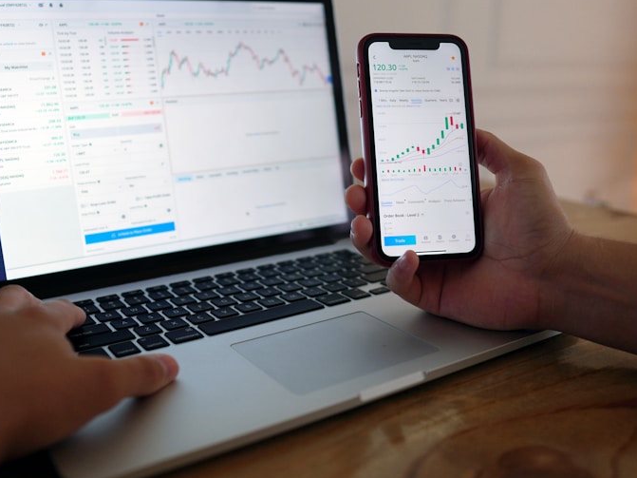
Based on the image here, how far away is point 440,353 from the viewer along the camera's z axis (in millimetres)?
502

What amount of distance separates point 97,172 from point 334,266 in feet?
0.95

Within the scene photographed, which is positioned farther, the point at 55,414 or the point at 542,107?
the point at 542,107

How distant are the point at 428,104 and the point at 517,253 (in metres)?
0.17

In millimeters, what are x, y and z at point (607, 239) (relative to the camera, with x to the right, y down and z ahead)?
(264, 1, 584)

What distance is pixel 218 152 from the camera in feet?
2.37

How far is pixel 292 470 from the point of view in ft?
1.18

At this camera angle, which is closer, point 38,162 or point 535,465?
point 535,465

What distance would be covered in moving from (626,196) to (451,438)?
7.90 feet

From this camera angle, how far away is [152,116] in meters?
0.67

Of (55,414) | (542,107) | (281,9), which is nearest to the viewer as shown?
(55,414)

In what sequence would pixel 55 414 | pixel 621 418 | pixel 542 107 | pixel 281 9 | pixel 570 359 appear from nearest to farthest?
pixel 55 414 < pixel 621 418 < pixel 570 359 < pixel 281 9 < pixel 542 107

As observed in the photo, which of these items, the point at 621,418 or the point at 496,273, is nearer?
the point at 621,418

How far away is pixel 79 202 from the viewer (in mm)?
618

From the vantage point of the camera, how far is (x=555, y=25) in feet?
6.58

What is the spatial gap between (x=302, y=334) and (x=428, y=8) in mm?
1377

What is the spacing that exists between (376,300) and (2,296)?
35 centimetres

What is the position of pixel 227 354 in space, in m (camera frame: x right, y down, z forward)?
(-0.07, 0.09, 0.48)

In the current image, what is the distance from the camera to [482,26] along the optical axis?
181 cm

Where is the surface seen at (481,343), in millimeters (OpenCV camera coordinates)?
(137, 88, 525)

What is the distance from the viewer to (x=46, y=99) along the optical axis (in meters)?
0.60

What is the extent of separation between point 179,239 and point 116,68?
0.66 ft

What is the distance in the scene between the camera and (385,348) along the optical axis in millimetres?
508
